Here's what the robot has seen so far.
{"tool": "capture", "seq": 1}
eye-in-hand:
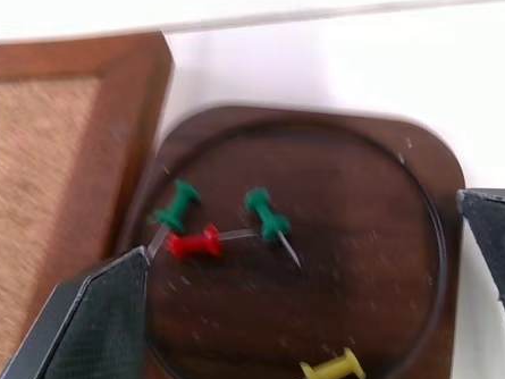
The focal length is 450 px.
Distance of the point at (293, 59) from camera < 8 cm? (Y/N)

N

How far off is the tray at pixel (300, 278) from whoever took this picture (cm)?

approx. 11.9 cm

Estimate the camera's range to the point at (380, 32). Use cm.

approx. 16.3 cm

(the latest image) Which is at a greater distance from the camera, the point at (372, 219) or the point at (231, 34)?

the point at (231, 34)

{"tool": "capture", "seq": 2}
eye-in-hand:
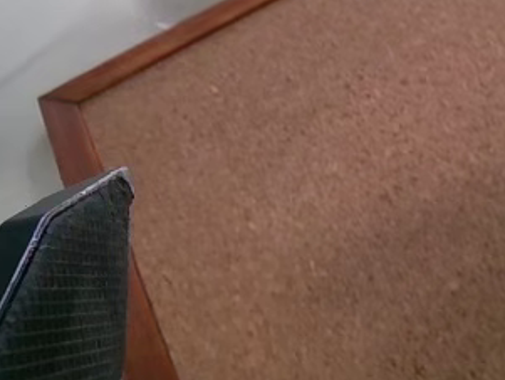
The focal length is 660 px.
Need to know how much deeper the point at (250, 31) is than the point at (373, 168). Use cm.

approx. 6.6 cm

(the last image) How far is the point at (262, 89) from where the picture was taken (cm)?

approx. 29.9 cm

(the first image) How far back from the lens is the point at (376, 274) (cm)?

approx. 11.7 cm

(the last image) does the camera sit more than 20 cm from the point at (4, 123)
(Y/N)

Y

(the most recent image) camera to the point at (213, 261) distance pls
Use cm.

approx. 25.5 cm

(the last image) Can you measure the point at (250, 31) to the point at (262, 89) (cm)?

approx. 4.2 cm

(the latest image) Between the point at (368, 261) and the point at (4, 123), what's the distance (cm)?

approx. 21.1 cm

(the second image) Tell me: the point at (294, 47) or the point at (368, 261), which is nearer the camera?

the point at (368, 261)

